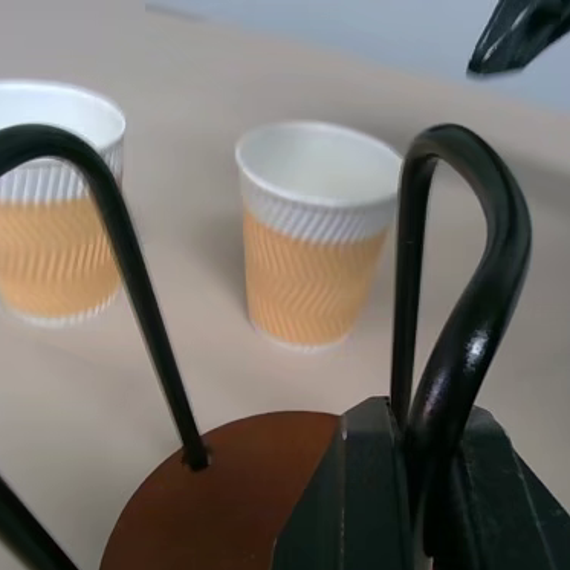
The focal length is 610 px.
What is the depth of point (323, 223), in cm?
23.5
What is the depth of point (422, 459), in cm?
7.2
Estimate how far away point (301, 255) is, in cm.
24.8
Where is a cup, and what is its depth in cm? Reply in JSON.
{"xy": [318, 179], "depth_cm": 28.0}
